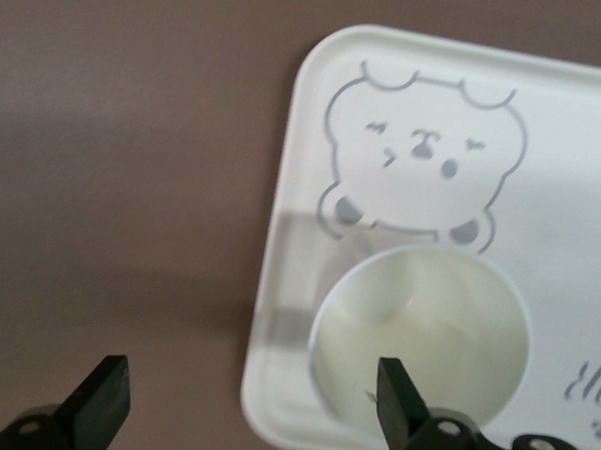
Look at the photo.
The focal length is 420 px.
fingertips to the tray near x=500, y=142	right: 0.12 meters / up: 0.10 meters / forward: 0.06 meters
